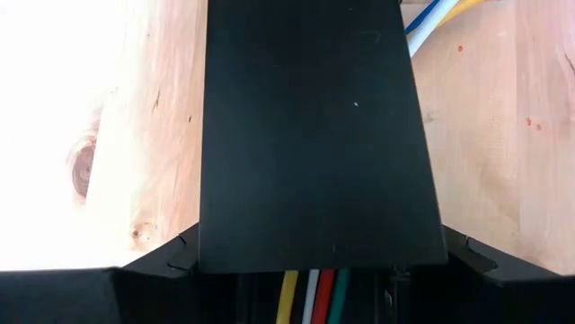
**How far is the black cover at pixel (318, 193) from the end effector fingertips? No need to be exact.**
roughly 0.05 m

